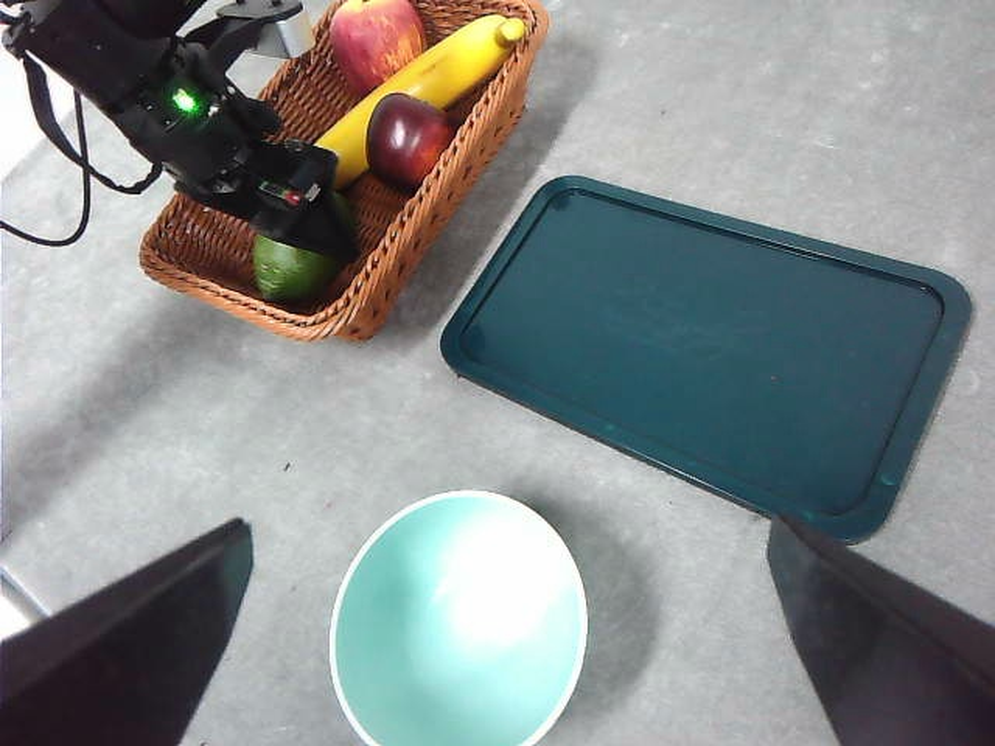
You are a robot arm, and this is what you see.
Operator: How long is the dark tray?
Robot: ~26.9 centimetres
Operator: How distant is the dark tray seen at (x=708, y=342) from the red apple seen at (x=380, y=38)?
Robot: ~32.5 centimetres
